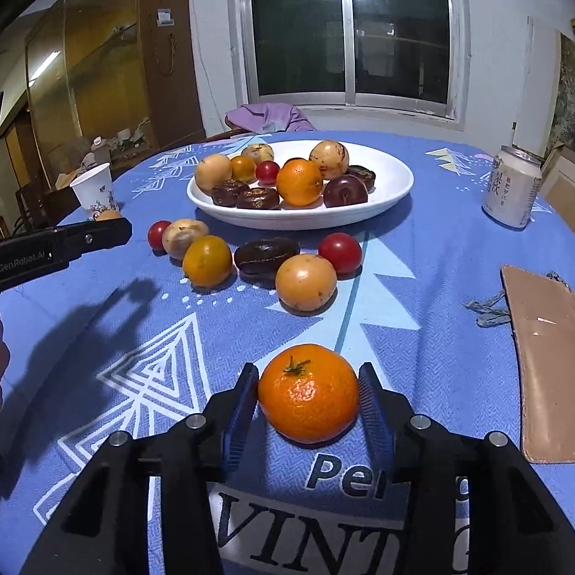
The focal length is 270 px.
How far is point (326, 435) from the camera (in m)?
0.104
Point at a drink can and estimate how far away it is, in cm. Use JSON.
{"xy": [515, 178], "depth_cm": 21.1}
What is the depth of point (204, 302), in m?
0.190
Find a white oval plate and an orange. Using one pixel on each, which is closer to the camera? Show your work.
White oval plate: at (395, 178), depth ~ 28.7 cm
Orange: at (308, 394), depth ~ 10.2 cm
Depths: 10.2 < 28.7
Answer: orange
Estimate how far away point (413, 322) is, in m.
0.168
